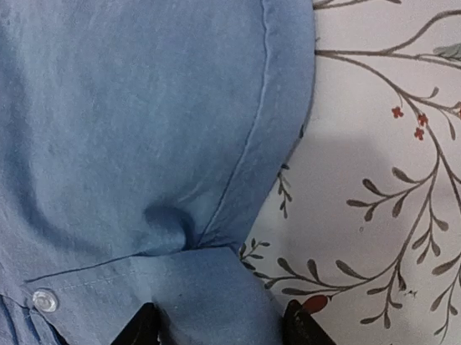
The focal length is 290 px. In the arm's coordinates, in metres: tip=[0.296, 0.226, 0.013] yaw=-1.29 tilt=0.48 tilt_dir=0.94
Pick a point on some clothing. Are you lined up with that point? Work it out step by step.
Clothing: at (129, 104)
Spot straight below the gripper: (221, 314)
Error right in the image ~ -0.030 m
Error up in the image ~ 0.075 m
Image right, in the arm's axes = (cos(yaw), sin(yaw)) = (cos(-1.29), sin(-1.29)) = (0.277, -0.961)
Image up, in the arm's axes = (-sin(yaw), cos(yaw)) = (0.961, 0.277)
Move = error right * image right + error up * image up = -0.030 * (0.277, -0.961) + 0.075 * (0.961, 0.277) = (0.064, 0.050) m
Target = tip + move = (0.296, 0.226) + (0.064, 0.050) = (0.360, 0.276) m
Distance to move = sqrt(0.064**2 + 0.050**2) = 0.081 m
Lined up (within 0.02 m)? 0.081 >= 0.02, so no
